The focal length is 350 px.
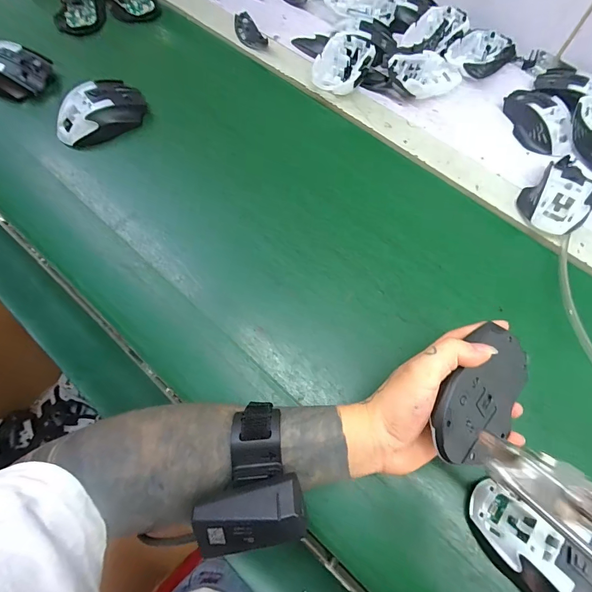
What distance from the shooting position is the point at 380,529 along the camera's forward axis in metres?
0.309

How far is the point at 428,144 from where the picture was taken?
0.462 meters

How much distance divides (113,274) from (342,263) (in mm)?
255

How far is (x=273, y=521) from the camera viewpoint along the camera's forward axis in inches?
8.29

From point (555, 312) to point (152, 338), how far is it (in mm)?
438

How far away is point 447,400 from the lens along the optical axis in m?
0.244

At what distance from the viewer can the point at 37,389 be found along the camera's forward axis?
835 mm

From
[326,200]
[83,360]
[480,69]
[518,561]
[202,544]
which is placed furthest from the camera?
[480,69]

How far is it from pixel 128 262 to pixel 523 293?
17.52 inches

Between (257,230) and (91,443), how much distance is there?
0.855ft

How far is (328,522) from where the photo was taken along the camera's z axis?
0.998 feet

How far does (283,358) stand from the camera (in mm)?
357

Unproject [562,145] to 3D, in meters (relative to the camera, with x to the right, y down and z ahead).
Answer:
(0.361, -0.203, 0.450)

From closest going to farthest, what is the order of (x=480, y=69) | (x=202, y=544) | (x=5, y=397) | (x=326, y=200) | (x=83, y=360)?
(x=202, y=544), (x=83, y=360), (x=326, y=200), (x=480, y=69), (x=5, y=397)

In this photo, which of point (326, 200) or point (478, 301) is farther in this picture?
point (326, 200)

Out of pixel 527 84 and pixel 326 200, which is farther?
pixel 527 84

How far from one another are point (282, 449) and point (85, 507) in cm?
12.9

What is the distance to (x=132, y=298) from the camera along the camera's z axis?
0.385 metres

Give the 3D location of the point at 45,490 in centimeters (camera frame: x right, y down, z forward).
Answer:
(-15.0, 11.6, 22.0)

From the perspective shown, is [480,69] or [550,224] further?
[480,69]

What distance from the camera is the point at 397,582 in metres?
0.299

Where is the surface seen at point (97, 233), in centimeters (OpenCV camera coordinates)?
(-23.0, -7.3, 41.2)

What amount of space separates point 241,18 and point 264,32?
46 mm
